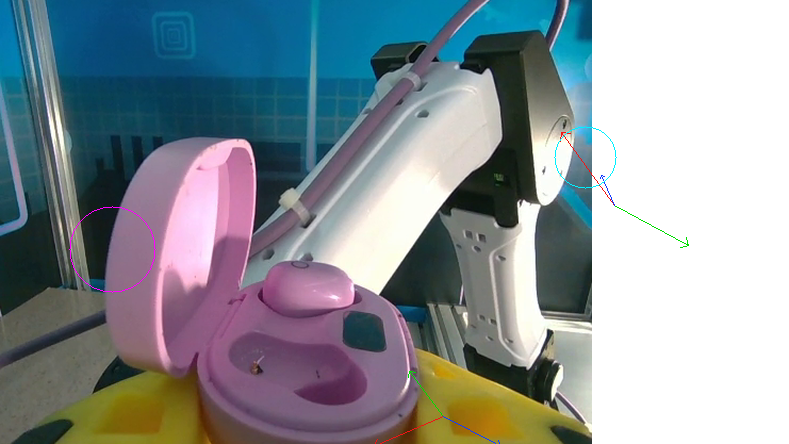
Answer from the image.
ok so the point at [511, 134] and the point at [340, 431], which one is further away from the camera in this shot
the point at [511, 134]
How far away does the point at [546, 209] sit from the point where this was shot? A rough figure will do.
approximately 70 cm
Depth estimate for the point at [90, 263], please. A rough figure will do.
approximately 89 cm
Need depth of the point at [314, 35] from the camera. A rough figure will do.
approximately 69 cm
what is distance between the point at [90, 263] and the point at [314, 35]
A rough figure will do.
approximately 65 cm
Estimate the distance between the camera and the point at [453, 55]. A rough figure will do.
approximately 66 cm
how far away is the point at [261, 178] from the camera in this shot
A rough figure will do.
approximately 77 cm
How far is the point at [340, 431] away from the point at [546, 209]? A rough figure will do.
approximately 77 cm
